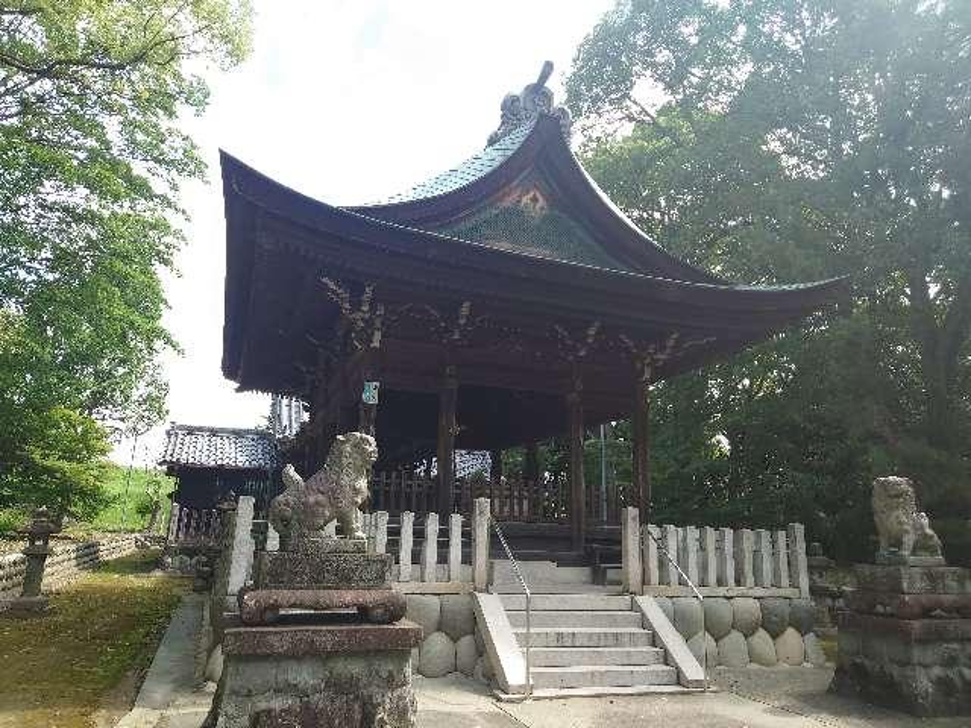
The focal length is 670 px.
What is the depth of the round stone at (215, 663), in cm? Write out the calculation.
Edges: (218, 645), (211, 682)
True span ≈ 36.8 cm
Apparent span = √((218 − 211)² + (682 − 645)²) = 38 px
Depth = focal length × true span ÷ apparent span = 670 × 36.8 ÷ 38 = 648.8 cm
